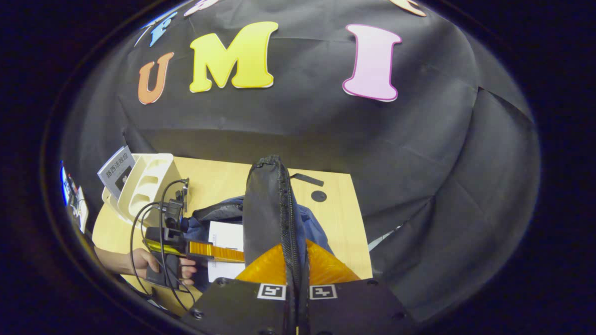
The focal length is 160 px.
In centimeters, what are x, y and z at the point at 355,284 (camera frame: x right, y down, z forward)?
(3.0, 6.6, 6.0)

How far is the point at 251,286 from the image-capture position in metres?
0.06

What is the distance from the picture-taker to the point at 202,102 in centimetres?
53.1

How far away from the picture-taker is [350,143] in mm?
562

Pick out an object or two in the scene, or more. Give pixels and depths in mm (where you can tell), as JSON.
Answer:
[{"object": "wooden table", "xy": [339, 213], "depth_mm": 509}, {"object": "white bookshelf", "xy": [146, 186]}]

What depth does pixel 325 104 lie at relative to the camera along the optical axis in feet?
1.57

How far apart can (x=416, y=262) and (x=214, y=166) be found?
3.592ft

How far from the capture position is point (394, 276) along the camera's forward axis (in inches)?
23.51

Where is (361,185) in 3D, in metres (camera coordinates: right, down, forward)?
(0.277, 0.083, 0.680)

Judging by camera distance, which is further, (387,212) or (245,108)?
(387,212)

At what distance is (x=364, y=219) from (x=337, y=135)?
1.829 feet

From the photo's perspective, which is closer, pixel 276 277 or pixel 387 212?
pixel 276 277

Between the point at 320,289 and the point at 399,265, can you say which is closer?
the point at 320,289

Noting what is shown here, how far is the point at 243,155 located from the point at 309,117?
331 millimetres

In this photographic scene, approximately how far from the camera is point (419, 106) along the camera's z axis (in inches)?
15.79

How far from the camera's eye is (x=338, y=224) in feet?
1.54

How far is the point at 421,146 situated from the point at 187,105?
945 mm

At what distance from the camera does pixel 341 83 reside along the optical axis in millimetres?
421
